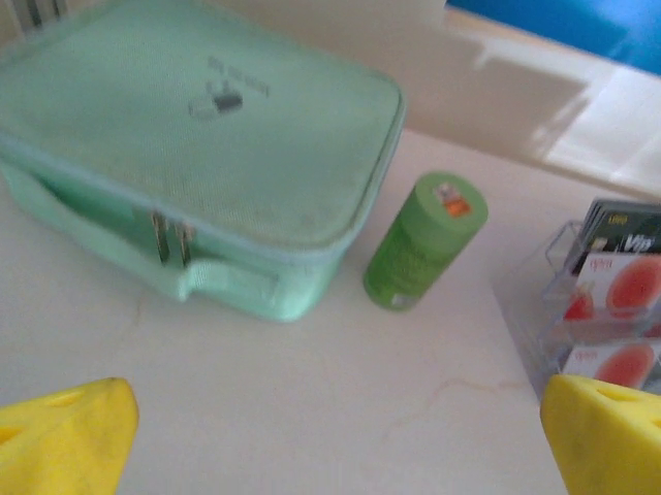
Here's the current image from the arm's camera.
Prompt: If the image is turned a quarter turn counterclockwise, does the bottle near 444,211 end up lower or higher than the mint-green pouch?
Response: Higher

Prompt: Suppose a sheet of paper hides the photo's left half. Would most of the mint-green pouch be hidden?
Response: Yes

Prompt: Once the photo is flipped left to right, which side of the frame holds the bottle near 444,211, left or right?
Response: Left

